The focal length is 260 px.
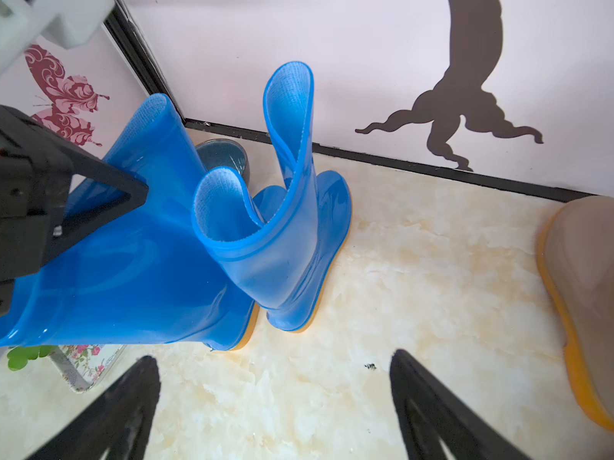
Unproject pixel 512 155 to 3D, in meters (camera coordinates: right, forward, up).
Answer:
(0.303, 0.426, 0.105)

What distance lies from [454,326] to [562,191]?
0.891 feet

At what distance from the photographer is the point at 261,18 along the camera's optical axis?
0.382 metres

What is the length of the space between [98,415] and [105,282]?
139mm

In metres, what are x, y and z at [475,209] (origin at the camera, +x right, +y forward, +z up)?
(0.241, 0.411, 0.030)

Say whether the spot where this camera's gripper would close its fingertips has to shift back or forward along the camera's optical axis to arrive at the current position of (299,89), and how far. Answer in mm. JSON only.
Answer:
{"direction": "forward", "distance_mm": 62}

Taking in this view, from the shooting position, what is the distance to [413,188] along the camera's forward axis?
439mm

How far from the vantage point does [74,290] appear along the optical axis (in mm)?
149

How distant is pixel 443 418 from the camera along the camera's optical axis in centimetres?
7.3

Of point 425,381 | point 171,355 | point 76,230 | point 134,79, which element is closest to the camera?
point 425,381

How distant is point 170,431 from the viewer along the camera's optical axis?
0.311 m

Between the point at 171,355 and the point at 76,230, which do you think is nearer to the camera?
the point at 76,230

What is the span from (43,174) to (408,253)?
39.1 centimetres

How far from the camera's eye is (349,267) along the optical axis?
388mm

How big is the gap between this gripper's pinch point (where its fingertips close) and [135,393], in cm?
4.6

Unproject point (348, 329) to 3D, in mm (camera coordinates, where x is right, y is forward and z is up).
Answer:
(51, 349, -120)

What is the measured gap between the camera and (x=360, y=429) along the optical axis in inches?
11.85

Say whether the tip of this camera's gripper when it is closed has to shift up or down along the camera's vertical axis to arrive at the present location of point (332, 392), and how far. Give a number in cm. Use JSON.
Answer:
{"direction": "down", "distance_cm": 13.2}

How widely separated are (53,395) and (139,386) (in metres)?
0.448

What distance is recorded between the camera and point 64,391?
1.119ft

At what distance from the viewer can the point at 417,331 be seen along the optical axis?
342 mm

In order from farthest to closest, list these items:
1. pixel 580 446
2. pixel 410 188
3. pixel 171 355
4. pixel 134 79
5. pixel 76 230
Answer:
1. pixel 134 79
2. pixel 410 188
3. pixel 171 355
4. pixel 580 446
5. pixel 76 230

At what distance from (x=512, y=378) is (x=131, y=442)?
0.371 meters

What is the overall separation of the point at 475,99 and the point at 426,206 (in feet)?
0.488

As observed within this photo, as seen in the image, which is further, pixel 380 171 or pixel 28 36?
pixel 380 171

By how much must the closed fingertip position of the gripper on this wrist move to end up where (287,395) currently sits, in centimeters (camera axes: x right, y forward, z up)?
(-1.4, 22.4, -14.0)
